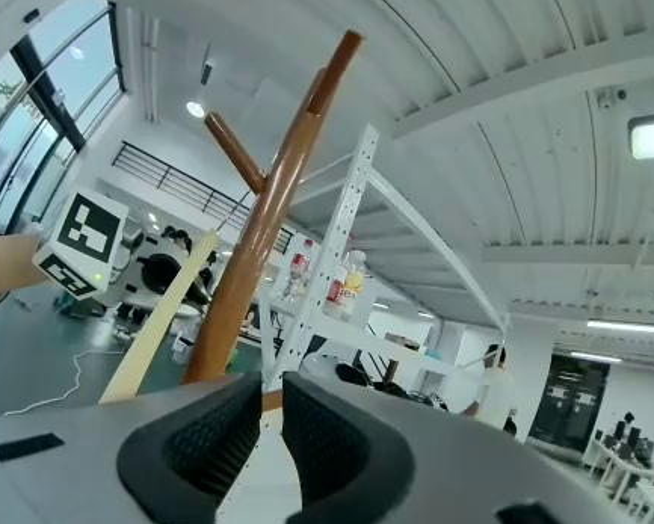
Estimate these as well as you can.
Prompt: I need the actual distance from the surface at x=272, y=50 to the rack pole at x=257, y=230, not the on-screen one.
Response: 1.434 metres

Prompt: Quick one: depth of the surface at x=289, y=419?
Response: 0.096 metres

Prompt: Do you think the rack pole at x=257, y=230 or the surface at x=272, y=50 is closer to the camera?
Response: The rack pole at x=257, y=230

